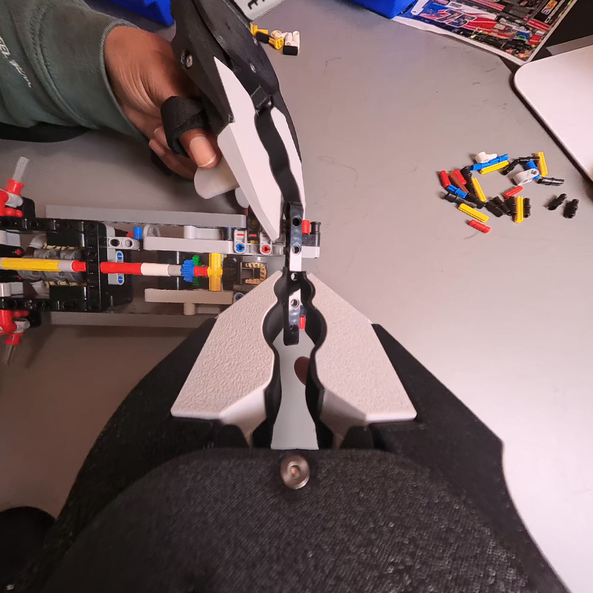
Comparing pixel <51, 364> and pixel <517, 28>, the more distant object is pixel <517, 28>.
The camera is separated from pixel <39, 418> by 7 inches.
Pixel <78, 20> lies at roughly 7 inches from the camera.
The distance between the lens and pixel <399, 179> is 9 inches.
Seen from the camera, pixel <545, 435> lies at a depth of 6 inches.
